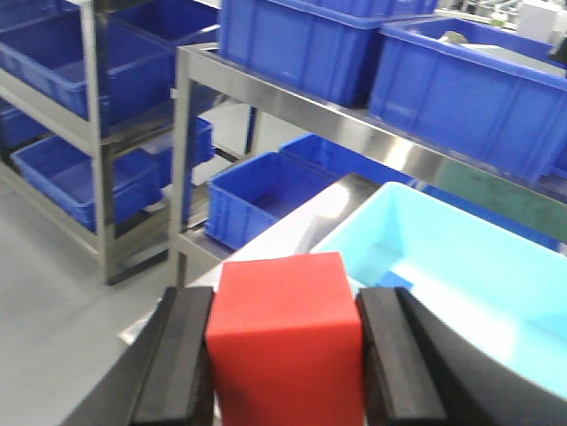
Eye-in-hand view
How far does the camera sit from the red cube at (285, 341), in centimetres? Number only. 9.3
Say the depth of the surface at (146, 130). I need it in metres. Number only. 1.324
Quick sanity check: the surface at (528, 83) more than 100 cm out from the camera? No.
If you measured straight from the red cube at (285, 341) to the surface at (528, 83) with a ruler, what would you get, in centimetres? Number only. 74.1
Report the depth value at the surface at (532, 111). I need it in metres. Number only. 0.704
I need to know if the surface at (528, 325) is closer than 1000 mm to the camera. Yes.
